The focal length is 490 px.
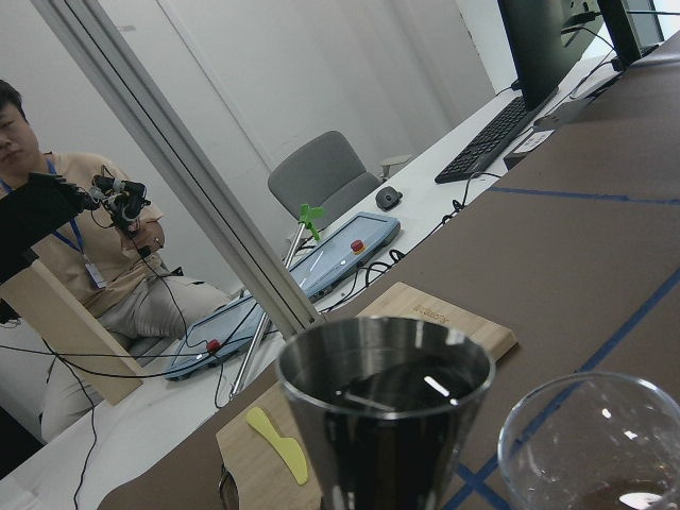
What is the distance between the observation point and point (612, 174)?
0.677 metres

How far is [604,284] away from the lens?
51.4 cm

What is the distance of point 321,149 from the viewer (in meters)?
2.162

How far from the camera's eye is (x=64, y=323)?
3.862 ft

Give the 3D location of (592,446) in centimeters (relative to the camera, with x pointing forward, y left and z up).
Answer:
(19.3, -9.9, -7.4)

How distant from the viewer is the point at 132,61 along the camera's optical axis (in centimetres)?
59.5

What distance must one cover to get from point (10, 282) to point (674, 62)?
4.671 ft

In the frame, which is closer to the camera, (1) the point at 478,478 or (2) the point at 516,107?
(1) the point at 478,478

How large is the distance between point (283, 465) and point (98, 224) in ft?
4.162

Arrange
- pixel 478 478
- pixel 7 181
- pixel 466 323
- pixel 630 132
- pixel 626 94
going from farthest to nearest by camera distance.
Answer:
pixel 7 181, pixel 626 94, pixel 630 132, pixel 466 323, pixel 478 478

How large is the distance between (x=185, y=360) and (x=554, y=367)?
905mm

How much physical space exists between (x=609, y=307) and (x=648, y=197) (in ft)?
0.642

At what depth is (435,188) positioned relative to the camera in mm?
1282

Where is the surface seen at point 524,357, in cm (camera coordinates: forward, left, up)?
(49.2, -18.3, -9.9)

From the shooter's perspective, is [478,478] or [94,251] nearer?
[478,478]

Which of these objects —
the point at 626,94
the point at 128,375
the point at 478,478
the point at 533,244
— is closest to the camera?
the point at 478,478

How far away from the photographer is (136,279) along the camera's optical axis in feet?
5.333

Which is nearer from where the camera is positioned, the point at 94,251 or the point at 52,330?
the point at 52,330

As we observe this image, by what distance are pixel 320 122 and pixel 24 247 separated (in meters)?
1.882

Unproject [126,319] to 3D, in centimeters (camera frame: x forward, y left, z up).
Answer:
(160.1, 69.2, -19.9)

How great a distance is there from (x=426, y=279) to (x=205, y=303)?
93.1cm

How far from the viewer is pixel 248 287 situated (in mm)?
691

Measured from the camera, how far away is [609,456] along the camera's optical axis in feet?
0.629
